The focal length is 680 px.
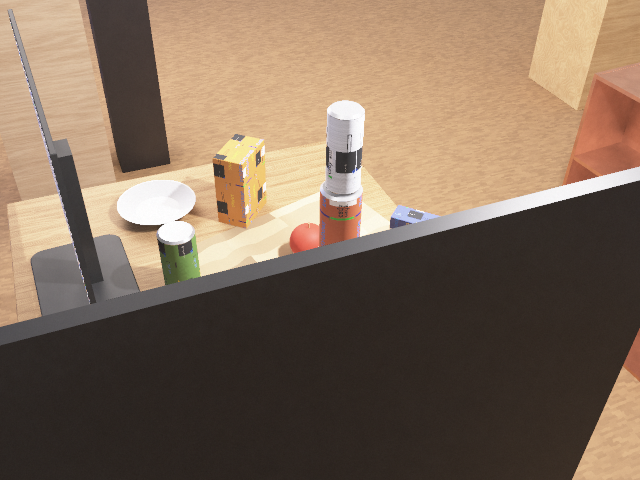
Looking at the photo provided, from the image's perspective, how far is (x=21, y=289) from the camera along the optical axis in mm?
1239

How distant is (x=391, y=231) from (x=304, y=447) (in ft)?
0.913

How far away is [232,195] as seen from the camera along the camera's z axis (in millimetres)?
1346

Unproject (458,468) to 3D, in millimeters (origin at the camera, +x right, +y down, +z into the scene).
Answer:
(187, 309, 919)

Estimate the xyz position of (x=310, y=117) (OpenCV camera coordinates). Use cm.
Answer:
(-4.5, -57.8, 320.6)

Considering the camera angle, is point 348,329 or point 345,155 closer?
point 348,329

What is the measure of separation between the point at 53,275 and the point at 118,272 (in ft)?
0.386

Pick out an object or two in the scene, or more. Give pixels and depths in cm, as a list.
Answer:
- can [178, 252]: 117.1 cm

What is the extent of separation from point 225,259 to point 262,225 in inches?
4.96

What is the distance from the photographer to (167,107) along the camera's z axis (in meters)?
3.261

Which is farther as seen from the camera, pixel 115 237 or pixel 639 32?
pixel 639 32

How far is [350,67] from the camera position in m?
3.638

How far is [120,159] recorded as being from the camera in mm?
2769

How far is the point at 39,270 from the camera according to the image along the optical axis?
1.265 m

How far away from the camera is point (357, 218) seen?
105.2 centimetres

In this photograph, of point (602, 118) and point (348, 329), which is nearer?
point (348, 329)

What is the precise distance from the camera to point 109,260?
1291mm

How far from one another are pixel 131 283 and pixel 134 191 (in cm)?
28.4
